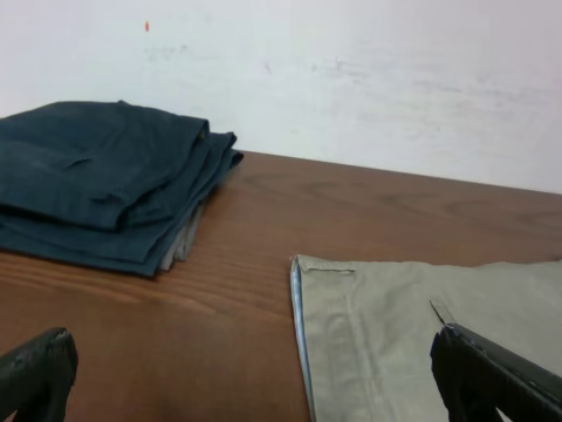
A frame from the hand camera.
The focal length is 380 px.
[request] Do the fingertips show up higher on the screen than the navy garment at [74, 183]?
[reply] No.
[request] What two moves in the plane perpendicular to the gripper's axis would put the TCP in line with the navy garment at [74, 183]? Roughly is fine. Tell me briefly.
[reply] Move the gripper 17cm to the left and 6cm down.
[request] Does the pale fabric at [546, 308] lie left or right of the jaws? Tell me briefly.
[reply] Right, no doubt.
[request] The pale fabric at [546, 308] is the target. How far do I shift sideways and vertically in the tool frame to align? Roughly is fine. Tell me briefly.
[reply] The gripper should go 26cm to the right and 16cm down.
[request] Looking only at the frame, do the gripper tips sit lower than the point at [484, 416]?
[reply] No.
